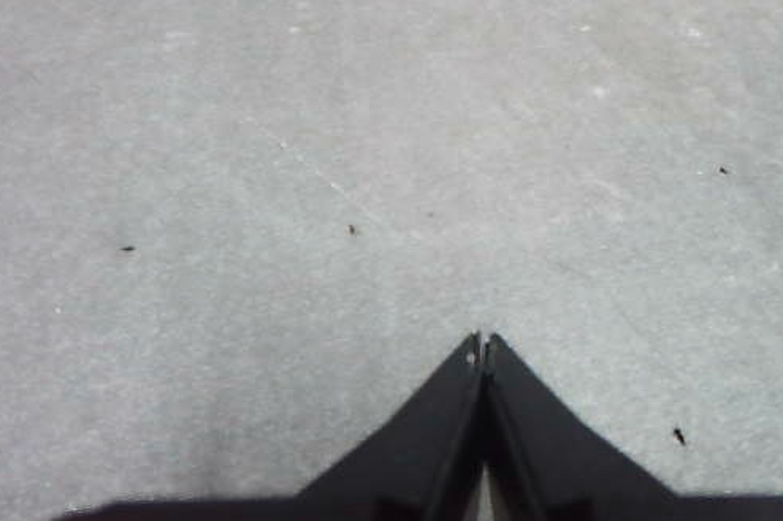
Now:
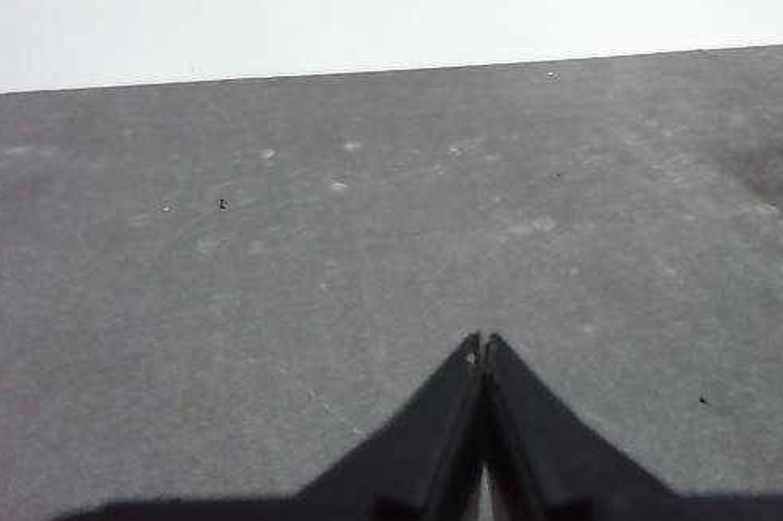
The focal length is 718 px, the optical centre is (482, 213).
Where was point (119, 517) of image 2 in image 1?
on the gripper
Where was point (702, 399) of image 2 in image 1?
[723, 169]
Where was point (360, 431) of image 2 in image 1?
[339, 188]
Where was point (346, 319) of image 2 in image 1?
[322, 67]
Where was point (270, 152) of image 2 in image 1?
out of view
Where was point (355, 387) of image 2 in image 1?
[333, 140]
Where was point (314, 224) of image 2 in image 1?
out of view
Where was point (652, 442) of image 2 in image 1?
[664, 211]
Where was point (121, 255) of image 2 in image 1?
out of view
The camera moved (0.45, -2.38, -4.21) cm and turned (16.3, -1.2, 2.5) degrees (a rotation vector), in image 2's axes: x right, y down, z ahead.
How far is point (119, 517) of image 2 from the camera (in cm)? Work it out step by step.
In image 1: it moves with the camera, so can't triangulate
Estimated depth ≈ 5.6 cm
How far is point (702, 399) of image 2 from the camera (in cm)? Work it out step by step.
In image 1: (723, 169)
Lens distortion: small
Without the rotation = (723, 169) rotated by (-16.3, 1.2, -2.5) degrees = (748, 365)
Shift in x = 748 − 702 = 46 px
Pixels from centre = 748 − 482 = 266 px
Depth = (focal length × move right − pixels from centre × move ahead) / shift = (718 × 0.45 − 266 × (-4.21)) / 46 = (323.1 − (-1119.86)) / 46 = 1442.96 / 46 = 31.4 cm
